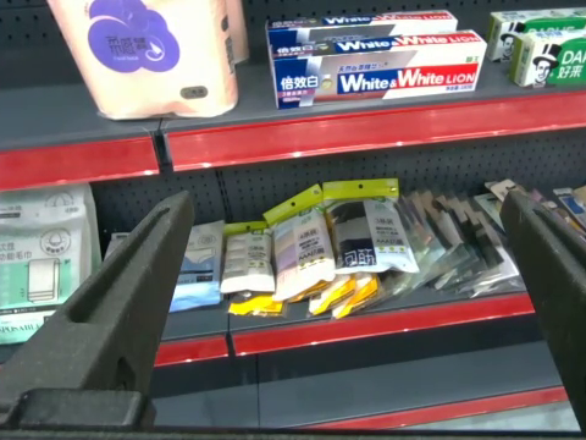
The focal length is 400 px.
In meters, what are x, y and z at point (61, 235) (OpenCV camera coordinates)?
(-0.413, 0.027, 0.739)

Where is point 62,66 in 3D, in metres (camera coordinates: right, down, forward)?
(-0.310, -0.207, 0.556)

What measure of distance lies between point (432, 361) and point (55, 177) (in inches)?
35.51

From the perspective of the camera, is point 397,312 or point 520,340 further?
point 520,340

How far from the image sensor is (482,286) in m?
0.69

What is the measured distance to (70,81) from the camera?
1.716ft

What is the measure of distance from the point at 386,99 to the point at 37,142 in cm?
36.2

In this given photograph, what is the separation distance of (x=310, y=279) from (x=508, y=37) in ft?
1.49

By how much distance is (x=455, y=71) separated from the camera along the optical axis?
416 millimetres

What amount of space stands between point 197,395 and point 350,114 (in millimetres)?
847

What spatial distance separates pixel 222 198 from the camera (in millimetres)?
835

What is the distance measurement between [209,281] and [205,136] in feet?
1.23

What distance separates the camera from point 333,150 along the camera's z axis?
43.2cm

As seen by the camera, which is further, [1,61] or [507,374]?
[507,374]

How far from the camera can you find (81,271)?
28.87 inches

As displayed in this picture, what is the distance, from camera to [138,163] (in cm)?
43.0

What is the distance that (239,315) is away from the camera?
72.9cm

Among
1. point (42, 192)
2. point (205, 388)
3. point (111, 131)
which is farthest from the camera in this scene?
point (205, 388)

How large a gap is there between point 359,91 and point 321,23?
11.1 cm

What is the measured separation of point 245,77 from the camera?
0.49 m

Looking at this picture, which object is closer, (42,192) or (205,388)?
(42,192)

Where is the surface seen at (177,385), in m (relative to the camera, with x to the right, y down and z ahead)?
(-0.285, 0.410, 1.012)

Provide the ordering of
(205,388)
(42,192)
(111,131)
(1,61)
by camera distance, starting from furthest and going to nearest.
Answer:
(205,388)
(42,192)
(1,61)
(111,131)
